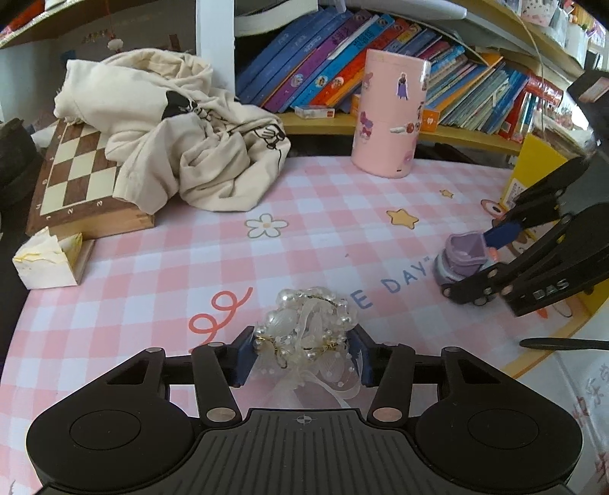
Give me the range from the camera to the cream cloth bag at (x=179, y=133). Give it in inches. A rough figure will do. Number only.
9

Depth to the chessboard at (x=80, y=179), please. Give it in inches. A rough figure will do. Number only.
8

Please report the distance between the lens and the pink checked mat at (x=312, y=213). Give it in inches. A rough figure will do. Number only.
11

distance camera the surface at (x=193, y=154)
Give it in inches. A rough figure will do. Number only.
10

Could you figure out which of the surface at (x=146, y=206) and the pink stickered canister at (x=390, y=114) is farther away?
pink stickered canister at (x=390, y=114)

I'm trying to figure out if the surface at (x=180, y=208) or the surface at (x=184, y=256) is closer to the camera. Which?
surface at (x=184, y=256)

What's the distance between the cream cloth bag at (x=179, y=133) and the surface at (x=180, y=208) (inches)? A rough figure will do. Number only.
3

